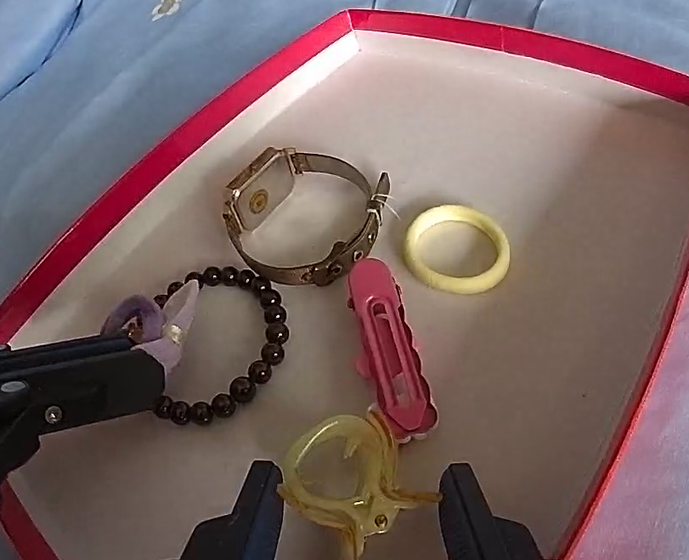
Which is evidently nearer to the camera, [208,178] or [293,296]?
[293,296]

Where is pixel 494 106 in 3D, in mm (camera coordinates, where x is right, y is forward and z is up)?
(69, 227, 82)

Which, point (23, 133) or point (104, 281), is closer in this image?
point (104, 281)

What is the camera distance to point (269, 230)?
0.683 ft

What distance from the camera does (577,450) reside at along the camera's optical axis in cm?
12.3

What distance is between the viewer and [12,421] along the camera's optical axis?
4.07 inches

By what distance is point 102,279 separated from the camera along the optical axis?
21.7 centimetres

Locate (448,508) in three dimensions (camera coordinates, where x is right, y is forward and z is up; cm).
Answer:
(2.2, 10.2, -4.9)

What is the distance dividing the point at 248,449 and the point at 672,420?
12.5 cm

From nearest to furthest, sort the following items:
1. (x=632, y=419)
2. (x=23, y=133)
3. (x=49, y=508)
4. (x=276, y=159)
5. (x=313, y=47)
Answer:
(x=632, y=419), (x=49, y=508), (x=276, y=159), (x=313, y=47), (x=23, y=133)

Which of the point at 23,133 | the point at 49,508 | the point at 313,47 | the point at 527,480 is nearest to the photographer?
the point at 527,480

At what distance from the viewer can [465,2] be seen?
0.33 m

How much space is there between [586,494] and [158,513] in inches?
4.86

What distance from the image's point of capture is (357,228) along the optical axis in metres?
0.20

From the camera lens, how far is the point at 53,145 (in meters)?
0.37

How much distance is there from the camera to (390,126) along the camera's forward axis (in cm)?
23.5

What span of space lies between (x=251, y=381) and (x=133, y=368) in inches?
1.54

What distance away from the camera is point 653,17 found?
0.24 meters

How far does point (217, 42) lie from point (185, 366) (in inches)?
12.77

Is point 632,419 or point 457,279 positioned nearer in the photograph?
point 632,419

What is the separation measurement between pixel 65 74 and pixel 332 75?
1.281 feet

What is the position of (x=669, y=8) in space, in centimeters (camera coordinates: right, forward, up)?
(19.9, 24.9, 17.8)

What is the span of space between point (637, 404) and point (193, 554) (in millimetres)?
100
